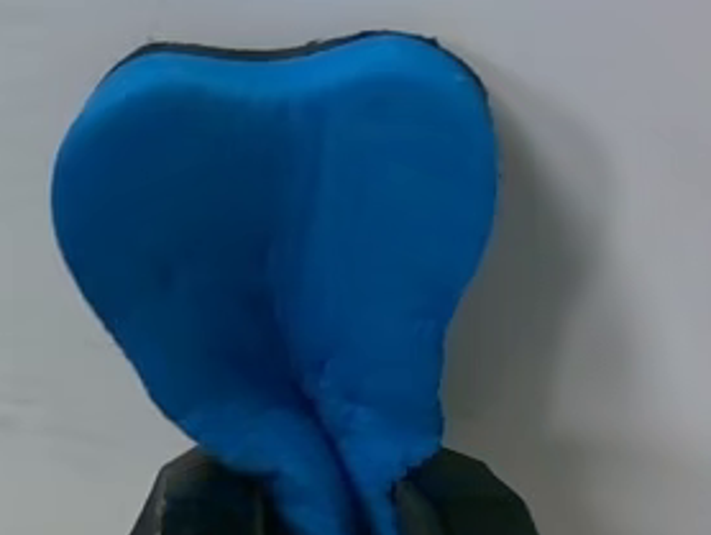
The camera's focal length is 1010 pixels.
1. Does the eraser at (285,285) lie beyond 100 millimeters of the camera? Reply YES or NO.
NO
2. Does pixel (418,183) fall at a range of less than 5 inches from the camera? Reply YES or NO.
YES
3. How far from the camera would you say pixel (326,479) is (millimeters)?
83 millimeters
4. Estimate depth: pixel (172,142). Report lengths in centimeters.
7.9 centimeters
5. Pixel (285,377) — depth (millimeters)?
84 millimeters
